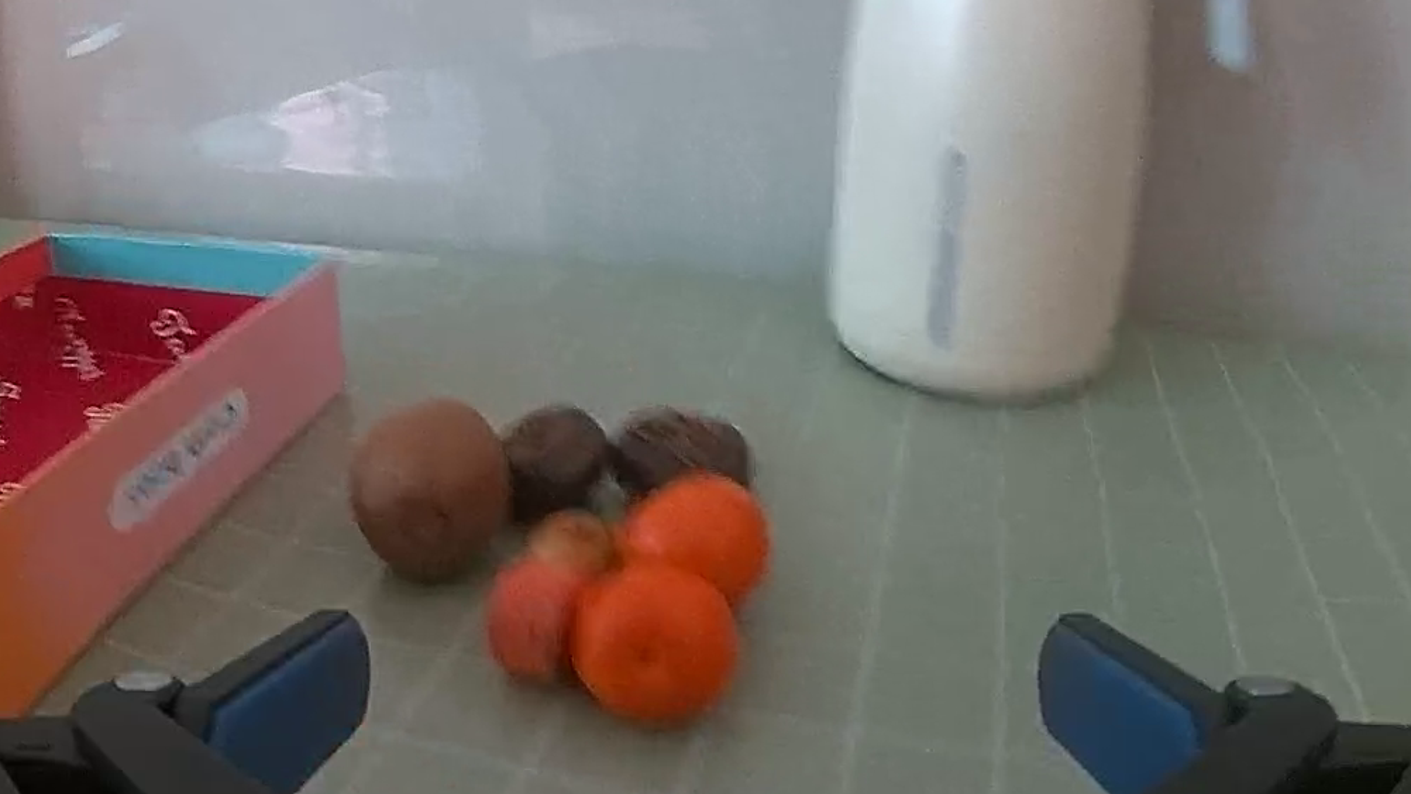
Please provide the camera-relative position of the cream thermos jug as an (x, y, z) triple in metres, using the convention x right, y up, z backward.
(0.106, 0.111, -0.375)
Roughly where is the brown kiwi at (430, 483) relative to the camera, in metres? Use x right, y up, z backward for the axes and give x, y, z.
(-0.079, -0.030, -0.289)
